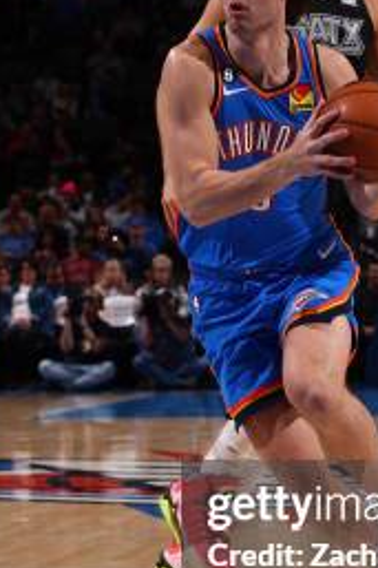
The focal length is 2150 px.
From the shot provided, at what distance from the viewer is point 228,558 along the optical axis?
7.61 m

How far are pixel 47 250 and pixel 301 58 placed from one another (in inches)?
574

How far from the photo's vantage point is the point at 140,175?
25.2 metres

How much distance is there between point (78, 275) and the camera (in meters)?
20.5

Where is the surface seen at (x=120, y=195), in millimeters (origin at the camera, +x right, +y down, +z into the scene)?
(-784, -1013, 24678)

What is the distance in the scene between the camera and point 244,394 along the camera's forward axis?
23.0 ft

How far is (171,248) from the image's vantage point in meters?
22.4

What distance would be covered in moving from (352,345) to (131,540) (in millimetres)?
2789

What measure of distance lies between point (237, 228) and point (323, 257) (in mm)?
308

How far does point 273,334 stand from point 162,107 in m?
0.84

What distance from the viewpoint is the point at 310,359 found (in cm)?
663

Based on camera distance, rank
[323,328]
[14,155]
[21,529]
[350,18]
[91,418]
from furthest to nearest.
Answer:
1. [14,155]
2. [91,418]
3. [21,529]
4. [350,18]
5. [323,328]

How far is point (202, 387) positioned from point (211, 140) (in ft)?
43.3

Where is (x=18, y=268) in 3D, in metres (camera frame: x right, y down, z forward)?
(-1.65, -0.15, 20.96)

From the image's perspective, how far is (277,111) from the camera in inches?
270

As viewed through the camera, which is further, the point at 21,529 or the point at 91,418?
the point at 91,418

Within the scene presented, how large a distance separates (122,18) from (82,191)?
17.4ft

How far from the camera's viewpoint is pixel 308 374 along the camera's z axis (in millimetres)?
6594

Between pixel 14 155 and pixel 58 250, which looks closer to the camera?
pixel 58 250

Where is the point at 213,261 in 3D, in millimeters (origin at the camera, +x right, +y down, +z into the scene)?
(79, -72, 6965)

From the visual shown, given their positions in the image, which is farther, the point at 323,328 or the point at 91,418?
the point at 91,418

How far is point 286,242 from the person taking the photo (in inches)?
272

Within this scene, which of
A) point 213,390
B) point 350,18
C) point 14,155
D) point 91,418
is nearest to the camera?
point 350,18
